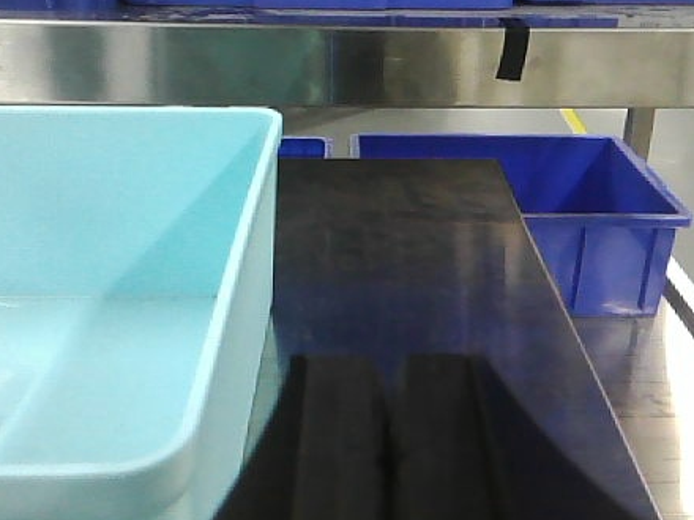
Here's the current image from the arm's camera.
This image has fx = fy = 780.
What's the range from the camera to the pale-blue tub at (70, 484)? About 0.17 metres from the camera.
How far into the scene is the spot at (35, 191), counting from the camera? Around 0.38 metres.
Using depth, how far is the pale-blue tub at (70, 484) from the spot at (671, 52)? Approximately 0.52 metres.
